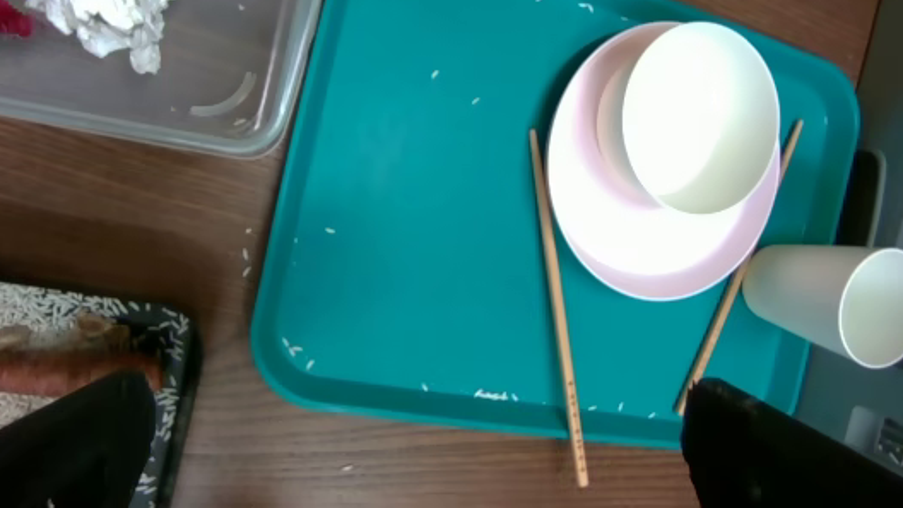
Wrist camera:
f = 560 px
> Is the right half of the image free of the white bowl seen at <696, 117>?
No
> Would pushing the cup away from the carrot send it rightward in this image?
Yes
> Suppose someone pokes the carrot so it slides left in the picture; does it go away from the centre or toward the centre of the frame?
Away from the centre
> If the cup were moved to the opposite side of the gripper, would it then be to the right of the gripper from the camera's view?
No
